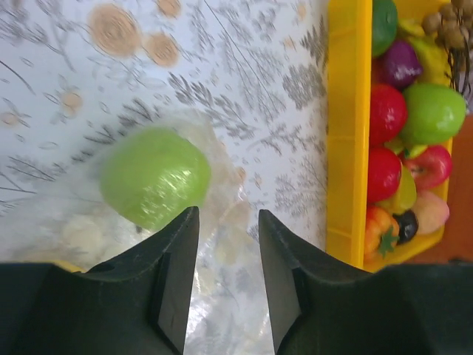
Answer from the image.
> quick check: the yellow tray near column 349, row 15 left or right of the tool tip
Right
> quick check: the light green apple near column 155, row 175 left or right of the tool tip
Left
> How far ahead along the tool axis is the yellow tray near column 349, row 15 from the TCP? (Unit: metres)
Roughly 0.274 metres
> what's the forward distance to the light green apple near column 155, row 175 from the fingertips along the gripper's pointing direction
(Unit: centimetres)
Roughly 4.2 centimetres
